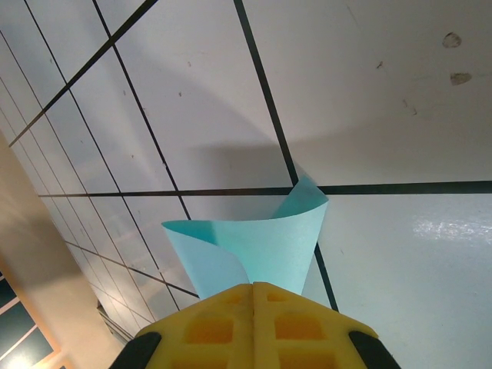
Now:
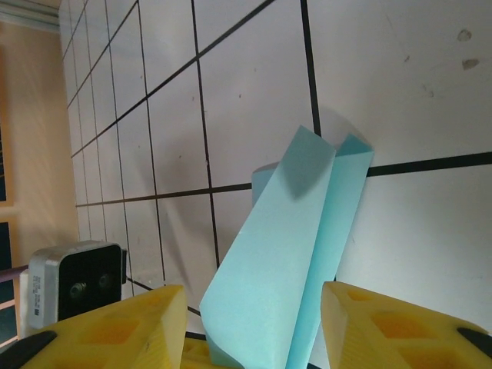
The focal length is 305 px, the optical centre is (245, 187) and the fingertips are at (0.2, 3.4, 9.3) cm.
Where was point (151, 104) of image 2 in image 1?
[76, 95]
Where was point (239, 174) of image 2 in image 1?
[203, 179]
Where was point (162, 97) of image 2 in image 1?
[86, 88]
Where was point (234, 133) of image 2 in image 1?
[185, 136]
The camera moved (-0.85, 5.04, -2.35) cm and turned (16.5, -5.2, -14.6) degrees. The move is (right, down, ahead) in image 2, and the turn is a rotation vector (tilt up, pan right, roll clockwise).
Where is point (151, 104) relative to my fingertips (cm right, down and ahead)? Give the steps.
In image 1: (76, 95)
Lens distortion: small
With the camera's turn undone = (76, 95) rotated by (-16.5, 5.2, 14.6) degrees = (134, 154)
Shift in y = 154 − 104 = 50 px
Pixels from centre = 154 − 187 = -33 px
Depth = (focal length × move down − pixels from centre × move ahead) / shift = (305 × 5.04 − (-33) × (-2.35)) / 50 = (1537.2 − 77.55) / 50 = 1459.65 / 50 = 29.2 cm
Right of the camera ≈ -9.1 cm
Down from the camera ≈ -8.1 cm
Offset = (right, down, depth) − fingertips = (-9.1, -8.1, 29.2) − (0.2, 3.4, 9.3) = (-9.3, -11.5, 19.9) cm
If I closed now, would that point be between the fingertips? no
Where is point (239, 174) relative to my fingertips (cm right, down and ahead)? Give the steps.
In image 1: (203, 179)
Lens distortion: small
With the camera's turn undone = (203, 179) rotated by (-16.5, 5.2, 14.6) degrees = (222, 260)
Shift in y = 260 − 174 = 86 px
Pixels from centre = 260 − 187 = 73 px
Depth = (focal length × move down − pixels from centre × move ahead) / shift = (305 × 5.04 − 73 × (-2.35)) / 86 = (1537.2 − (-171.55)) / 86 = 1708.75 / 86 = 19.9 cm
Right of the camera = (x − centre x) × depth / focal length = (239 − 245) × 19.9 / 305 = -0.4 cm
Down from the camera = (y − centre y) × depth / focal length = (174 − 187) × 19.9 / 305 = -0.8 cm
Offset = (right, down, depth) − fingertips = (-0.4, -0.8, 19.9) − (0.2, 3.4, 9.3) = (-0.6, -4.2, 10.6) cm
If I closed now, would that point be between the fingertips? no
